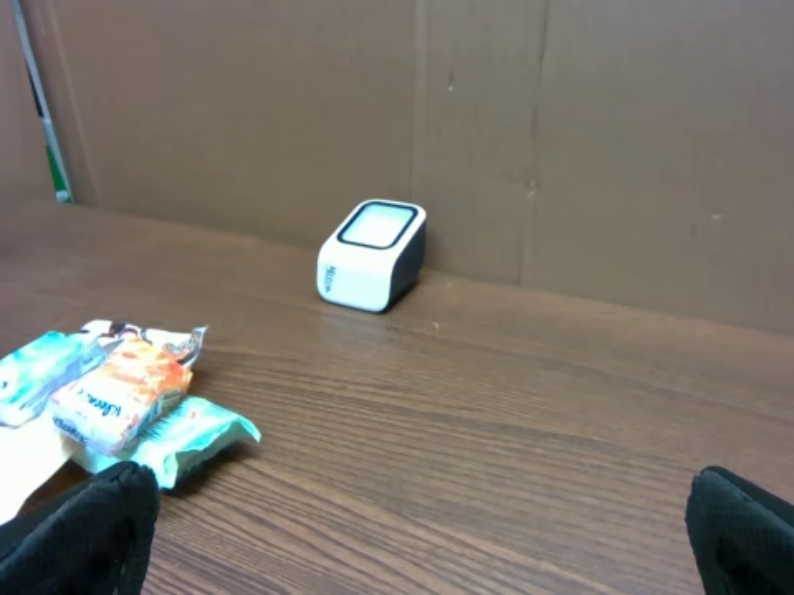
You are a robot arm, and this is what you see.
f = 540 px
1. Which direction and how far sideways to align the fingertips with the snack bag at (186, 437)? Roughly is fine.
16 centimeters left
2. Along the direction of approach, how far does the snack bag at (186, 437) lie ahead of the tips? Roughly is fine.
19 centimeters
